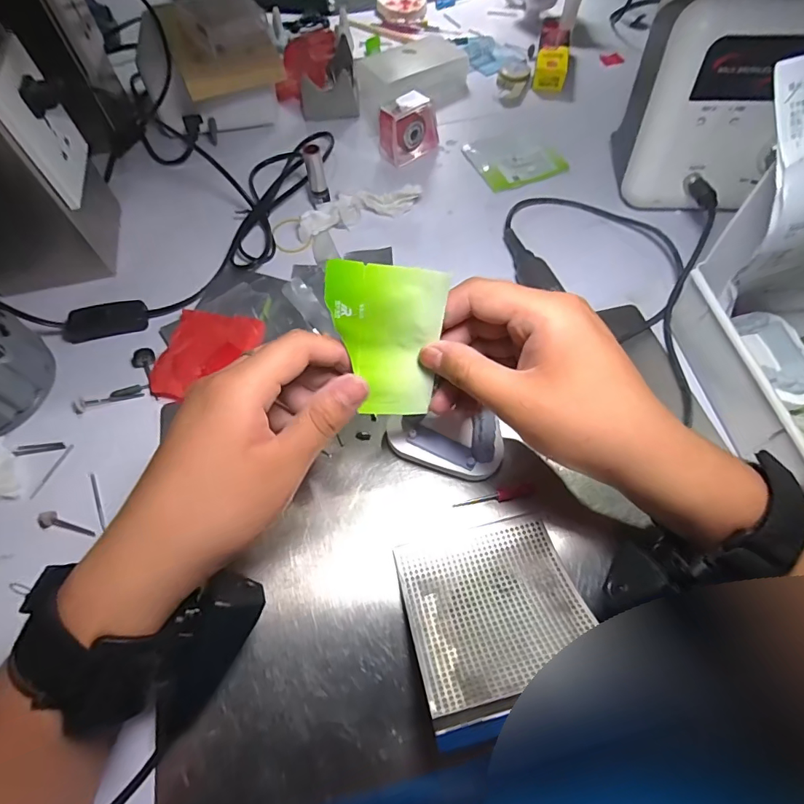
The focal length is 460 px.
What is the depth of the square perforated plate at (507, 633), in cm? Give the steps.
Edges: (434, 531), (486, 740)
Real span ≈ 12.1 cm
Apparent span = √((486 − 434)² + (740 − 531)²) = 215 px
Distance from the camera = focal length × real span / apparent span = 460 × 12.1 / 215 = 25.9 cm
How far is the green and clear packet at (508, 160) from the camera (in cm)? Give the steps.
Edges: (462, 148), (567, 169)
Real span ≈ 11.5 cm
Apparent span = √((567 − 462)² + (169 − 148)²) = 107 px
Distance from the camera = focal length × real span / apparent span = 460 × 11.5 / 107 = 49.4 cm
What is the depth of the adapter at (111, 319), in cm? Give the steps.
Edges: (62, 329), (149, 312)
Real span ≈ 7.4 cm
Apparent span = √((149 − 62)² + (329 − 312)²) = 89 px
Distance from the camera = focal length × real span / apparent span = 460 × 7.4 / 89 = 38.2 cm
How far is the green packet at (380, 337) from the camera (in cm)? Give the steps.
Edges: (384, 264), (384, 415)
Real span ≈ 8.6 cm
Apparent span = 415 − 264 = 151 px
Distance from the camera = focal length × real span / apparent span = 460 × 8.6 / 151 = 26.2 cm
